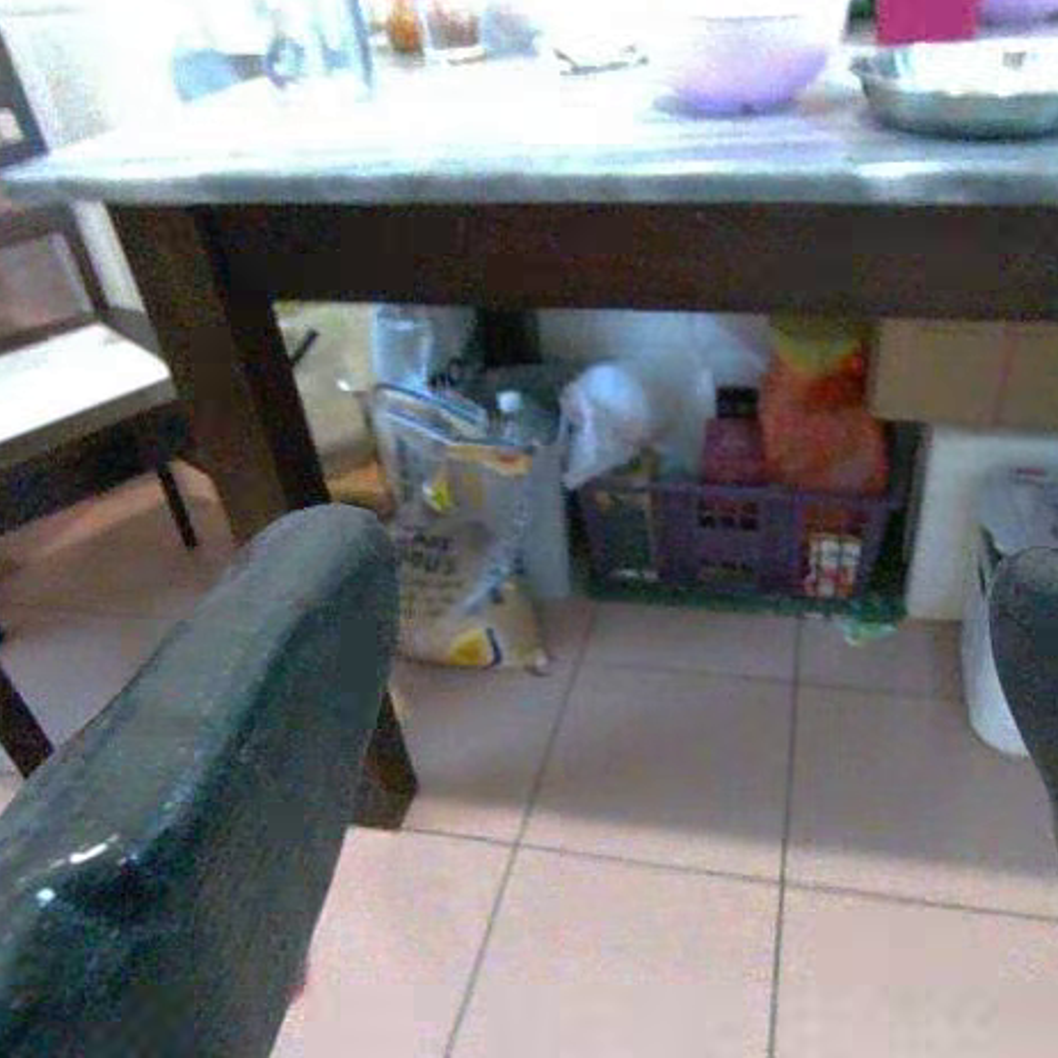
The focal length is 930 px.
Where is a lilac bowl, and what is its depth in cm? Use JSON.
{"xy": [732, 46], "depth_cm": 55.8}
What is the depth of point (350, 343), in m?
1.146
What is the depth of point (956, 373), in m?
1.023
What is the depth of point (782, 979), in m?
0.850
